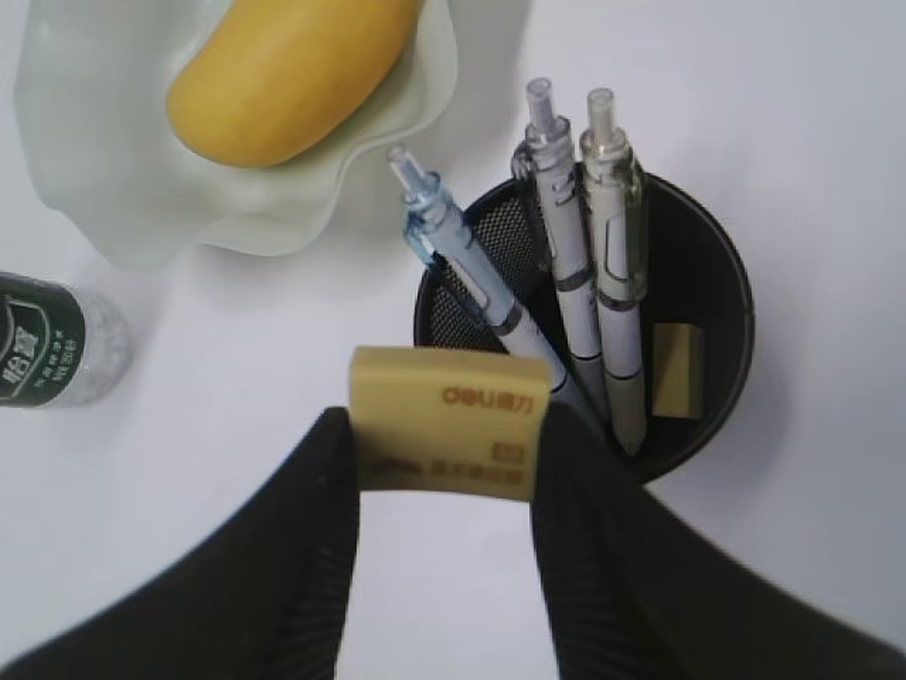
Can you estimate how wide the yellow eraser at pixel 445,418 actually is?
Options: 48 mm | 29 mm | 18 mm
Answer:
29 mm
farther from camera: the bottle or the yellow eraser at pixel 445,418?
Options: the yellow eraser | the bottle
Answer:
the bottle
